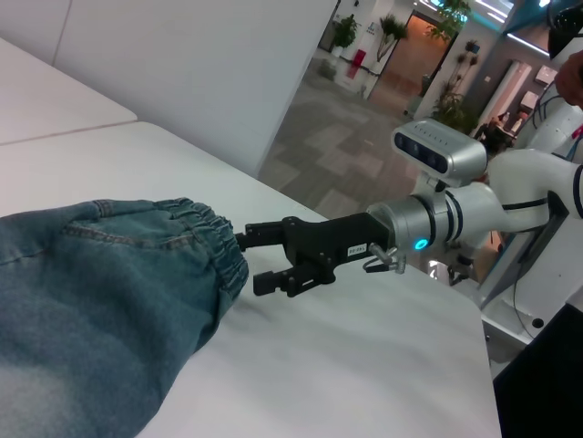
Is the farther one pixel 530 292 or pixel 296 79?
pixel 530 292

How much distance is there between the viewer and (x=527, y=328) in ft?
6.692

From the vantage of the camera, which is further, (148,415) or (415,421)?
(415,421)

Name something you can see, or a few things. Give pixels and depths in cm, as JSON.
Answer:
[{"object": "waist", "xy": [205, 233], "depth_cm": 49.9}]

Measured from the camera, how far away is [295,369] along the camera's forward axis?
1.551 feet

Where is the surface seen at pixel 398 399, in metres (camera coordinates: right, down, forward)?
(0.102, 0.160, 0.502)

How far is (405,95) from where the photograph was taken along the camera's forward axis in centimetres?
492.7

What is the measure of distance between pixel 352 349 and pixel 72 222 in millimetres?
282

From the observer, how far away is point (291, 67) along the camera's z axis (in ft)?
2.742

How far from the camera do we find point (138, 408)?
35.5 cm

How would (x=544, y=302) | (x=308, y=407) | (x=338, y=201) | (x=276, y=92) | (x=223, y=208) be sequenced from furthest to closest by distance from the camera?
(x=338, y=201) > (x=544, y=302) > (x=276, y=92) > (x=223, y=208) > (x=308, y=407)

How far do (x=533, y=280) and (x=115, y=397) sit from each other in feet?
6.269

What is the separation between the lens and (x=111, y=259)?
0.422 m

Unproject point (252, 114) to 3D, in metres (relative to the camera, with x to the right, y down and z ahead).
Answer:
(-0.051, -0.168, 0.871)

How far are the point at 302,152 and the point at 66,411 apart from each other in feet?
10.571

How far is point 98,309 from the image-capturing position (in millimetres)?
400

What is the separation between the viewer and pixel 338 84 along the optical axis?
504.6cm

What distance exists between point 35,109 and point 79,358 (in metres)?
0.470
